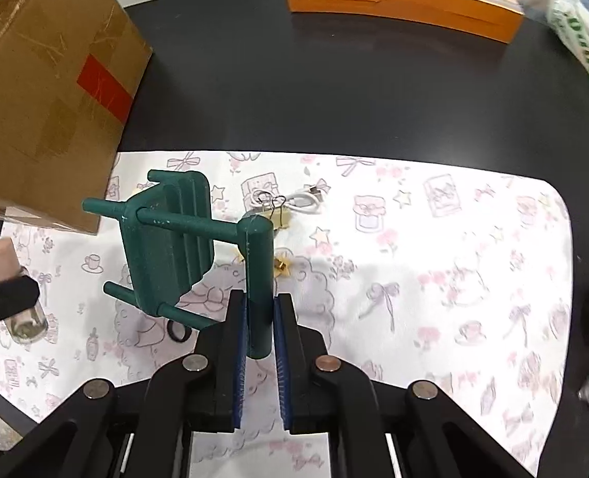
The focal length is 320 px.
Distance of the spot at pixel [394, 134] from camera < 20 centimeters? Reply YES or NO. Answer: NO.
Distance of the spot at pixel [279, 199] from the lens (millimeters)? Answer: 315 millimeters.
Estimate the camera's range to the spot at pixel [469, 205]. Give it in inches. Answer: 11.6 inches.
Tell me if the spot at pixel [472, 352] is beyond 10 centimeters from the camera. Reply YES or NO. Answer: YES.
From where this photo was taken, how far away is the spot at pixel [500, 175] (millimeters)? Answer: 298 millimeters.
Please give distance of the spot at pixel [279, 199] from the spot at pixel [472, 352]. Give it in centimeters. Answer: 25.0 centimeters.
